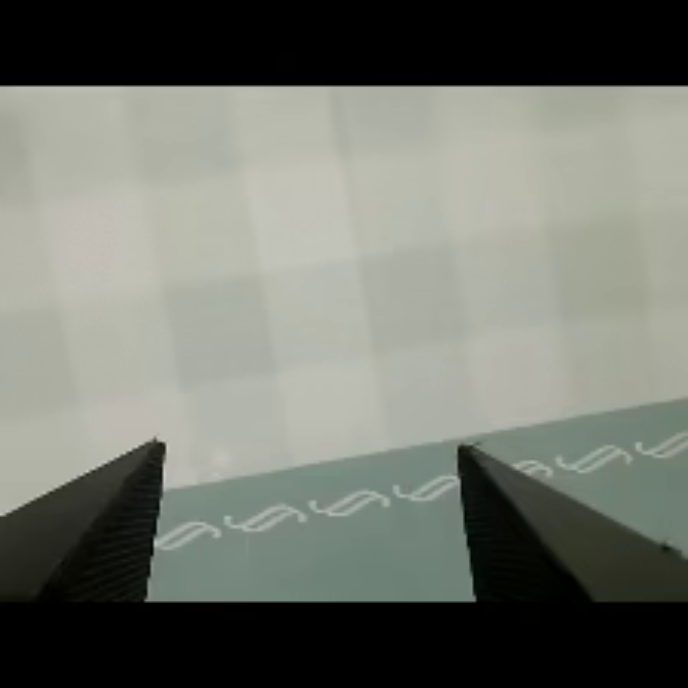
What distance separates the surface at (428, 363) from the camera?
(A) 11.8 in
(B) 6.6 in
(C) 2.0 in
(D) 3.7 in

A

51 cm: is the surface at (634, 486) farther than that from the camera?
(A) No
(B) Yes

A

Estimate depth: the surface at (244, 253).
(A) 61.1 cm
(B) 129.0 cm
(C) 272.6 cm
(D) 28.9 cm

D

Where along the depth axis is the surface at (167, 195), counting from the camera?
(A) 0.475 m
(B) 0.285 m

B

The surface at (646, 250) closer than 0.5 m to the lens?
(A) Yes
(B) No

A

